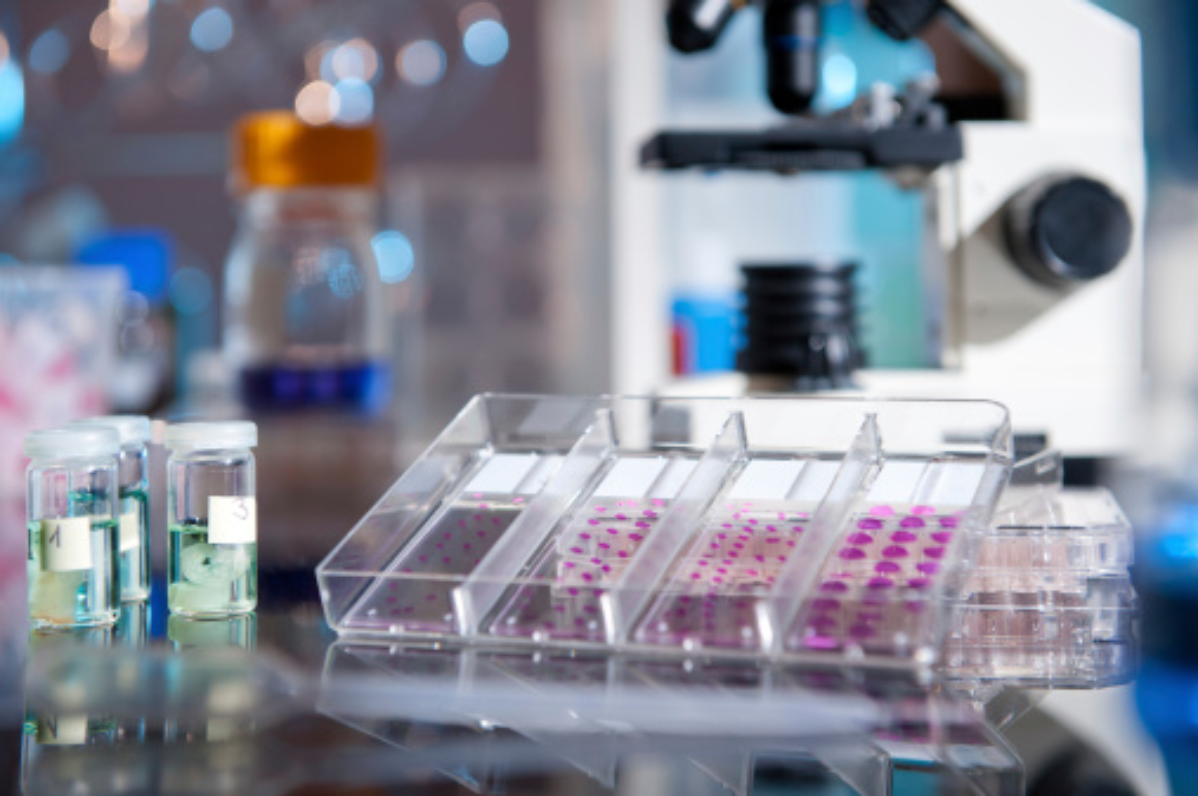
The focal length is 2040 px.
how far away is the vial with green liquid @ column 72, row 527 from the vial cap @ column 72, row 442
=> 15 mm
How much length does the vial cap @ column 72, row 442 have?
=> 16 mm
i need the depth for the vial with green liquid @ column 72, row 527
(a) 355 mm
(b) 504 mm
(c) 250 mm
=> a
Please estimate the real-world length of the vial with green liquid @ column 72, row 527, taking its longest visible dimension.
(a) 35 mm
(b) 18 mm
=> a
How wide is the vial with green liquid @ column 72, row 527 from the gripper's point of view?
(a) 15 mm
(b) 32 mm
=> a
